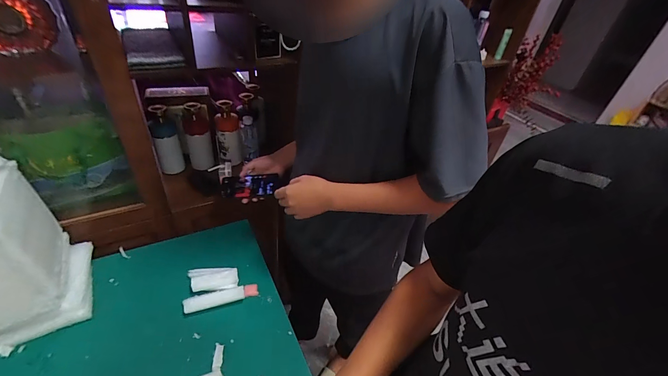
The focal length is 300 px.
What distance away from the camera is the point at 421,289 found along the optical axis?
1.321ft

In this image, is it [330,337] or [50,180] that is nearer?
[50,180]

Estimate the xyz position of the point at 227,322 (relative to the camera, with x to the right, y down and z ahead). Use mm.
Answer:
(-240, 302, 683)

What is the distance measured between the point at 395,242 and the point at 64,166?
795 millimetres

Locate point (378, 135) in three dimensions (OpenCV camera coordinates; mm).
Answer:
(79, -94, 542)

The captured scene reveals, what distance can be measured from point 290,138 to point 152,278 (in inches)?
21.72

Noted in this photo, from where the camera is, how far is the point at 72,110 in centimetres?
77.1

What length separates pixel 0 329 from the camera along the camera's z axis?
55.9 cm

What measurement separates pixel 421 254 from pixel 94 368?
742 millimetres

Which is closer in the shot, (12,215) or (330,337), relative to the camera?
(12,215)

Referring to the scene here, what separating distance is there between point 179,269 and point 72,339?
22.6 centimetres

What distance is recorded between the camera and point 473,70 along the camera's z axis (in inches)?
16.75

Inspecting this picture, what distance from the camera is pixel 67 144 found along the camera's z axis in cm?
73.0

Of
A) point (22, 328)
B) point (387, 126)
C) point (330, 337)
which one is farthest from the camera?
point (330, 337)

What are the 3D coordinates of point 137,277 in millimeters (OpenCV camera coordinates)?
(-476, 216, 733)

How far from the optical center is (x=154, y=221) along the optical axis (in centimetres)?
82.3

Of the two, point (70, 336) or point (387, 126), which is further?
point (70, 336)

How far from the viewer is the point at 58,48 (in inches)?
25.56

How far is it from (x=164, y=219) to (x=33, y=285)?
1.017 ft

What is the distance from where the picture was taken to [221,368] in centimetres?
60.4

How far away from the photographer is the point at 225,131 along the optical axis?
36.50 inches

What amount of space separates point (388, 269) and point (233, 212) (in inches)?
18.83

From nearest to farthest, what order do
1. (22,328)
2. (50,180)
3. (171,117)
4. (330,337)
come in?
(22,328) < (50,180) < (171,117) < (330,337)
